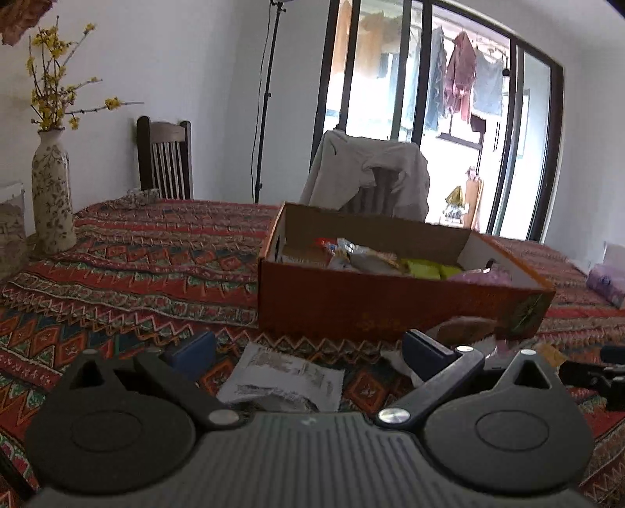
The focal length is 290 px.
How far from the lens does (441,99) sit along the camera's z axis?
2.214 m

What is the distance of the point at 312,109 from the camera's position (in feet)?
5.838

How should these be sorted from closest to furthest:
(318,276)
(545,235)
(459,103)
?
1. (318,276)
2. (545,235)
3. (459,103)

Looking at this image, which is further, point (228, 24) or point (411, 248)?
point (228, 24)

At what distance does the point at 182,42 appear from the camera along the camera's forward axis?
0.808 metres

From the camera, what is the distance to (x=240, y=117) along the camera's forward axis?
1.705 metres

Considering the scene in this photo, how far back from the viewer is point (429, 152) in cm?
331.4

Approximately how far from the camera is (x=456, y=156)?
3.428m

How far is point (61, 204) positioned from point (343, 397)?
1.495 feet

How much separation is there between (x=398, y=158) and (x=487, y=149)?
319.3 cm

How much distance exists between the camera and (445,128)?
3.314 meters

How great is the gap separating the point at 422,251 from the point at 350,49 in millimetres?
1897

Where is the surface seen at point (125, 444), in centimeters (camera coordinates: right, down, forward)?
(-3.8, 3.8, 4.2)

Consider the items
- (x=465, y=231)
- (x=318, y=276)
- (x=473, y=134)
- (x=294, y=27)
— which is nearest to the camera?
(x=318, y=276)

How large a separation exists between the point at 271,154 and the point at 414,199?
1.026 m

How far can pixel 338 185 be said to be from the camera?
3.966 feet

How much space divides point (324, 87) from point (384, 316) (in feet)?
6.341

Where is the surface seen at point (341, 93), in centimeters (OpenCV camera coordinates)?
(22.2, -115.2, 178.2)

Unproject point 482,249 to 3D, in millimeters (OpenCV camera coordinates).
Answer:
(275, -18, 410)

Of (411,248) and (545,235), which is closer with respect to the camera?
(411,248)

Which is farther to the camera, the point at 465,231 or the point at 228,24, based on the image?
the point at 228,24

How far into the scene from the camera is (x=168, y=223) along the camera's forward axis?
1.641 feet

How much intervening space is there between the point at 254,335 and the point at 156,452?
20.9 cm
